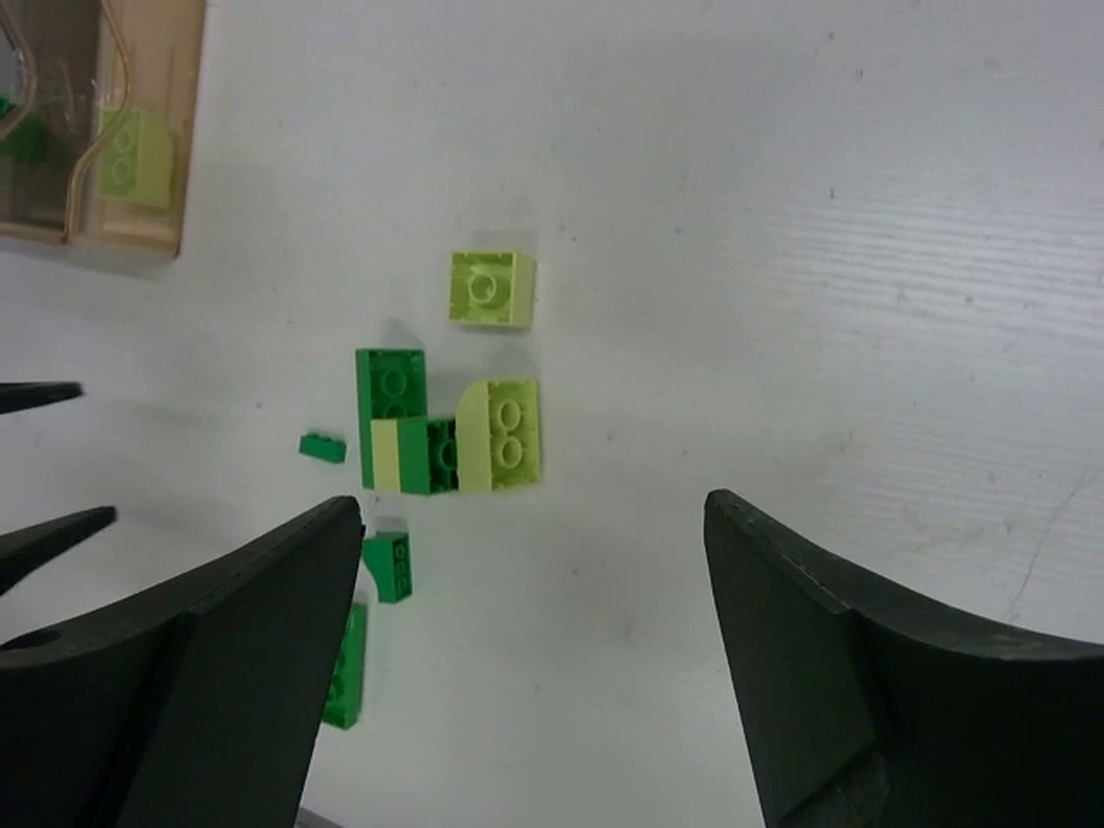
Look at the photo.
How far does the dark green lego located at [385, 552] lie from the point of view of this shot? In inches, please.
Approx. 12.7 inches.
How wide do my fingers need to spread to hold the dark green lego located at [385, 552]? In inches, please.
Approx. 0.8 inches.
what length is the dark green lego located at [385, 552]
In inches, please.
Approx. 1.3 inches.
